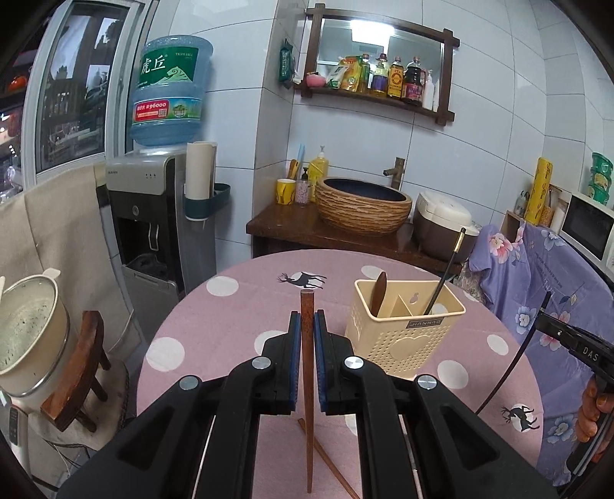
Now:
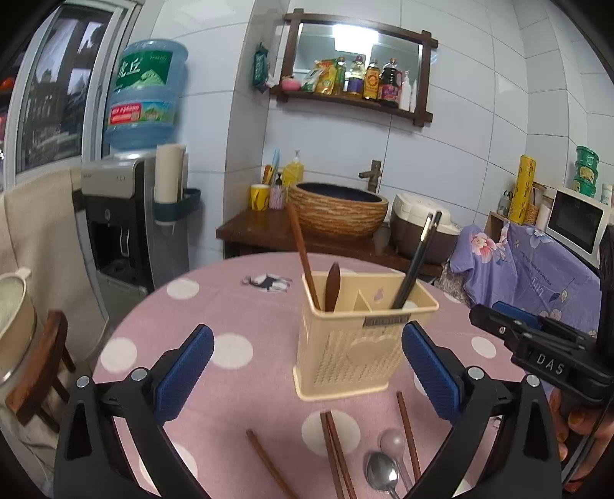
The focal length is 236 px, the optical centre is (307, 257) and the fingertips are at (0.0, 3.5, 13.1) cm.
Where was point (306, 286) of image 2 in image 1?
[360, 294]
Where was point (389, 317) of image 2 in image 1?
[427, 320]
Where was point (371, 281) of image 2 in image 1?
[409, 286]
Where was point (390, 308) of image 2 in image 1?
[427, 312]
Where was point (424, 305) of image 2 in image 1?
[455, 310]
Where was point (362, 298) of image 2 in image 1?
[402, 301]
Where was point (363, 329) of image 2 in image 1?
[406, 330]
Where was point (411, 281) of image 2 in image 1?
[442, 287]
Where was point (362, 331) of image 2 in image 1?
[405, 332]
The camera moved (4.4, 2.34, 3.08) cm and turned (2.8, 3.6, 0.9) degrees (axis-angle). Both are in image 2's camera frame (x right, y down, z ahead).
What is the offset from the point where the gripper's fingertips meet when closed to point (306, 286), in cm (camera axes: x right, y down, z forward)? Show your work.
Match in image 1: (360, 294)
Lens distortion: small
Corrected for the turn = (360, 294) rotated by (-2.8, -3.6, -0.9) degrees = (346, 305)
Parallax in x = 346 - 306 = 40 px
Pixels from centre = 346 - 307 = 39 px
Depth = (focal length × move right - pixels from centre × move ahead) / parallax = (236 × 4.4 - 39 × 3.08) / 40 = (1038.4 - 120.12) / 40 = 918.28 / 40 = 23.0 cm
Right of the camera = (x - centre x) × depth / focal length = (306 - 307) × 23.0 / 236 = -0.1 cm
Down from the camera = (y - centre y) × depth / focal length = (286 - 257) × 23.0 / 236 = 2.8 cm
Offset = (right, down, depth) - fingertips = (-0.1, 2.8, 23.0) - (0.0, 3.5, 13.1) = (-0.1, -0.7, 9.9) cm
Is that point where the fingertips would close? no
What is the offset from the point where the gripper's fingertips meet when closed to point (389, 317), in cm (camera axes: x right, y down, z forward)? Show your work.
Match in image 1: (427, 320)
Lens distortion: too large to triangulate
Depth by eye ≈ 20.8 cm
Right of the camera ≈ 7.7 cm
Down from the camera ≈ 5.7 cm
Offset = (right, down, depth) - fingertips = (7.7, 5.7, 20.8) - (0.0, 3.5, 13.1) = (7.7, 2.2, 7.7) cm
Is that point where the fingertips would close? no
